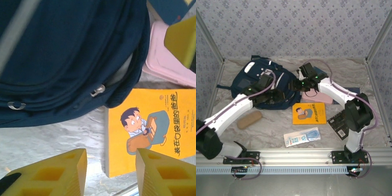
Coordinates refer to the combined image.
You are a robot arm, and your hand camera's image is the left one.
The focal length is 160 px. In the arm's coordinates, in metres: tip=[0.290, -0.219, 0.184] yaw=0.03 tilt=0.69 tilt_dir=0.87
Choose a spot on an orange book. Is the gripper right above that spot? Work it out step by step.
Orange book: pixel (157, 125)
Where the gripper would land: (54, 123)
Offset right in the picture ~ 0.180 m
Offset up in the picture ~ -0.012 m
Picture right, in the arm's axes = (cos(yaw), sin(yaw)) = (cos(0.03), sin(0.03)) = (1.000, 0.030)
Picture up, in the arm's axes = (-sin(yaw), cos(yaw)) = (-0.030, 1.000)
Move = offset right * picture right + offset up * picture up = 0.180 * (1.000, 0.030) + (-0.012) * (-0.030, 1.000) = (0.180, -0.007) m
Goal = tip + move = (0.290, -0.219) + (0.180, -0.007) = (0.470, -0.226) m
Distance to move = sqrt(0.180**2 + (-0.007)**2) = 0.180 m
Lined up (within 0.02 m)? 0.180 >= 0.02, so no
